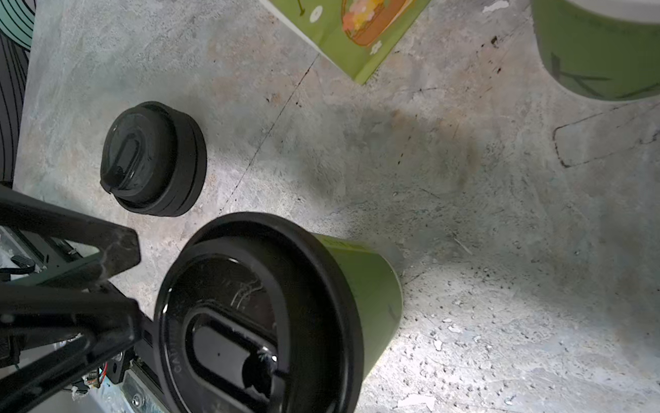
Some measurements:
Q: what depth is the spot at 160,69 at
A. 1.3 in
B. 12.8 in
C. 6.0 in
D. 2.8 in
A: B
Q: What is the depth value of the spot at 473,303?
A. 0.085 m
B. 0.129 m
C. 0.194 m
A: C
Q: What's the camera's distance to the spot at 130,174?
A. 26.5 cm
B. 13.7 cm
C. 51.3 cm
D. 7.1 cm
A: A
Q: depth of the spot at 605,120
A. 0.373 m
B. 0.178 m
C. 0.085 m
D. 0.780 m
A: B
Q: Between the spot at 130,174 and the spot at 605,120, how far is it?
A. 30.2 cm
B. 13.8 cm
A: A
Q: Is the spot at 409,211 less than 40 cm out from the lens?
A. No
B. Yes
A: B
